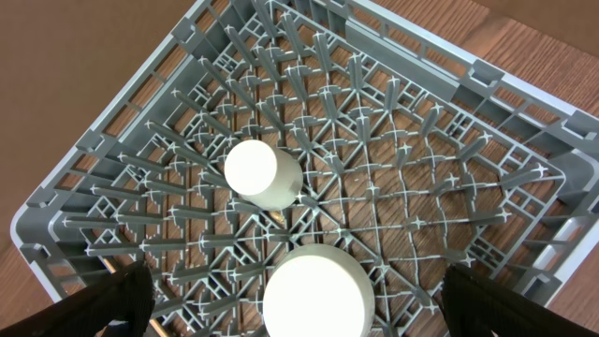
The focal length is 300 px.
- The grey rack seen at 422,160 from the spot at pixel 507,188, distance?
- About 9.5 cm.
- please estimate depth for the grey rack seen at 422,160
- About 36.9 cm.
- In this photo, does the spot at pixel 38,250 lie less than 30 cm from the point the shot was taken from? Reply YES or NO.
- NO.
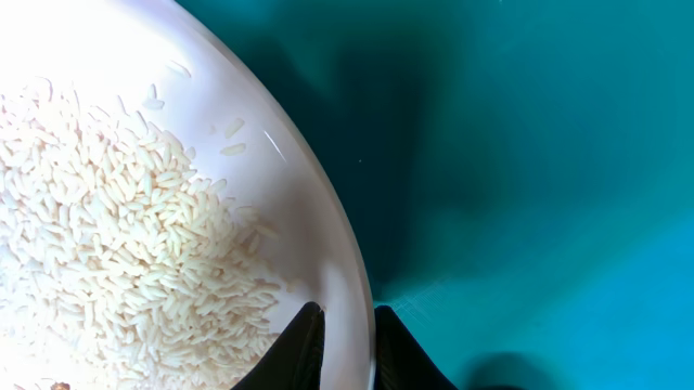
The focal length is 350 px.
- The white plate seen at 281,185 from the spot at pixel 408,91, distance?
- About 4.0 cm.
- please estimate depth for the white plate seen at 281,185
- About 9.2 cm.
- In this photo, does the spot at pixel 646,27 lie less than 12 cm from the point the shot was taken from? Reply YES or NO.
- YES.
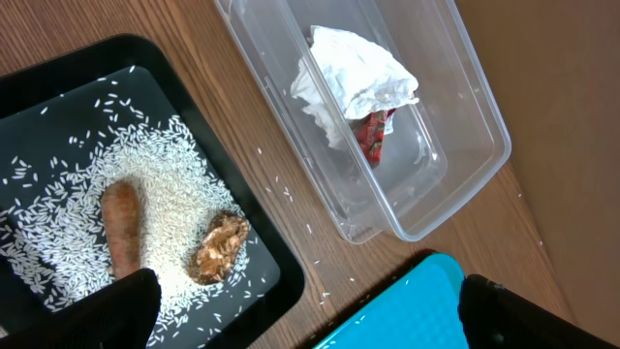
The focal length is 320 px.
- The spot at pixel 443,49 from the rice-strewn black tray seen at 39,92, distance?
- About 37.5 cm.
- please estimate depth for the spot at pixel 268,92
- About 32.9 cm.
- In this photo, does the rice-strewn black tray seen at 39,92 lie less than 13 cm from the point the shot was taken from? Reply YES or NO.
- NO.
